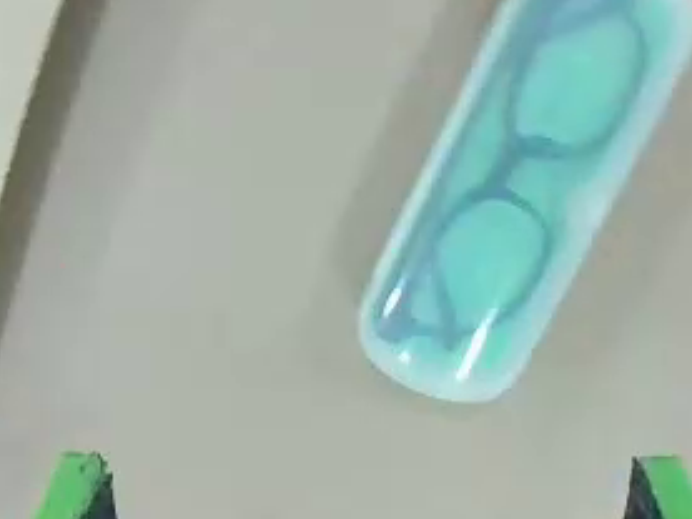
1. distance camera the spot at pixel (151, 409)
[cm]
That's 35 centimetres.
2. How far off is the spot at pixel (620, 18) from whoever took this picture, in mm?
272 millimetres.
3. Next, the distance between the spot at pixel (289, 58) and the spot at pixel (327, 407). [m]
Best guess: 0.13 metres.
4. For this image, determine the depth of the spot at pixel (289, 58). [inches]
12 inches from the camera.
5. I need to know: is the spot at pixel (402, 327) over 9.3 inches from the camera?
Yes.
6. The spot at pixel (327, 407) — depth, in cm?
Around 34 centimetres.
